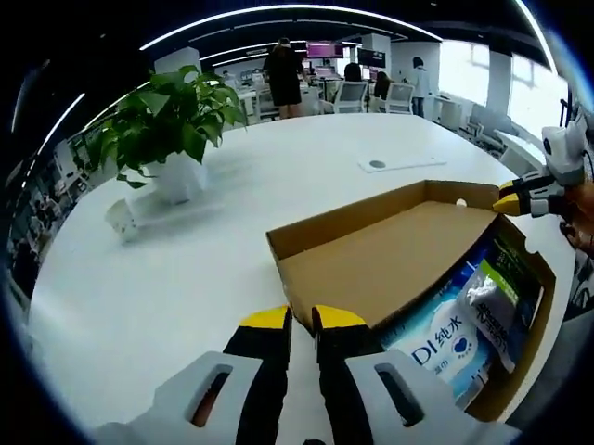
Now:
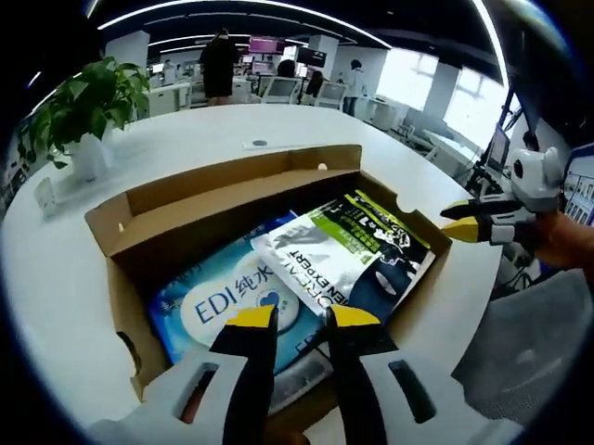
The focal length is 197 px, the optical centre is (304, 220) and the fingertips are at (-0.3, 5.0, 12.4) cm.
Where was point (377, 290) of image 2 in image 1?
[521, 326]
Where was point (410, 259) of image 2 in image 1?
[534, 296]
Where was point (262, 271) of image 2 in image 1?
[454, 321]
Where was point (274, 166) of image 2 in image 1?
[414, 198]
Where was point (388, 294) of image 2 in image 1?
[523, 328]
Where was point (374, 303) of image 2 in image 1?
[519, 337]
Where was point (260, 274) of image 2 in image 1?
[453, 324]
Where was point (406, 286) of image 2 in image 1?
[531, 319]
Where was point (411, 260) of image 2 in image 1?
[534, 298]
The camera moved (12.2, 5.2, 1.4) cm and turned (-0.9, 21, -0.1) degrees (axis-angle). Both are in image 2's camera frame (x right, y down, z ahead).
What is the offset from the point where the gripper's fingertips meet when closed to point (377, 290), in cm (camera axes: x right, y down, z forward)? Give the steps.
Match in image 1: (521, 326)
Lens distortion: too large to triangulate
Depth ≈ 14.3 cm
Right of the camera ≈ 5.9 cm
Down from the camera ≈ 5.6 cm
Offset = (right, down, depth) - fingertips = (5.9, 5.6, 14.3) - (-0.3, 5.0, 12.4) = (6.2, 0.6, 1.9) cm
Between the fingers? no
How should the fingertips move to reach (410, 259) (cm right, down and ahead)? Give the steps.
Match in image 1: (534, 296)
Lens distortion: too large to triangulate
Depth ≈ 17.1 cm
Right of the camera ≈ 10.5 cm
Down from the camera ≈ 3.8 cm
Offset = (right, down, depth) - fingertips = (10.5, 3.8, 17.1) - (-0.3, 5.0, 12.4) = (10.8, -1.2, 4.7) cm
Between the fingers? no
